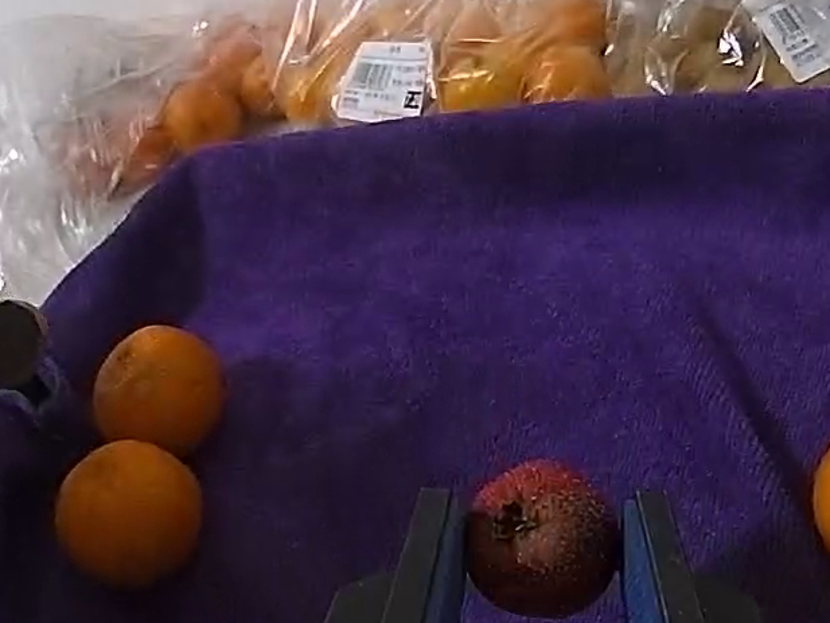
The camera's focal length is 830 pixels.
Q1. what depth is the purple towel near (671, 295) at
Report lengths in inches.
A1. about 9 inches

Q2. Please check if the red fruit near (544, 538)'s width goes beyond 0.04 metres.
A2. no

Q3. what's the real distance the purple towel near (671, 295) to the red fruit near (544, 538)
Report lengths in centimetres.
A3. about 12 centimetres

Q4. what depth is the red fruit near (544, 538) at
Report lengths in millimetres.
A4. about 111 millimetres

